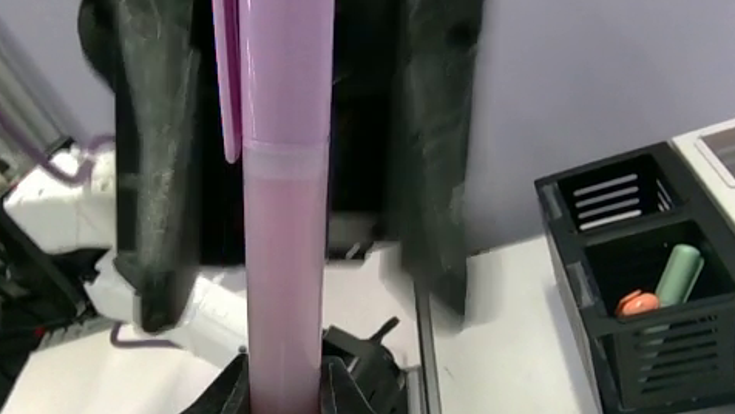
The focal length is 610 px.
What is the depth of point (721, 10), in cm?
54.5
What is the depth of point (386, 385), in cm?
45.5
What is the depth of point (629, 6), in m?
0.547
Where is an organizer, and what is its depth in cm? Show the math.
Pixel: (635, 192)
Edge pixels: (622, 154), (705, 406)
Size in the image = √((705 − 622)² + (406 − 154)²) = 265 px
True size ≈ 20.9 cm
Depth = focal length × true size ÷ size in the image = 610 × 20.9 ÷ 265 = 48.1 cm
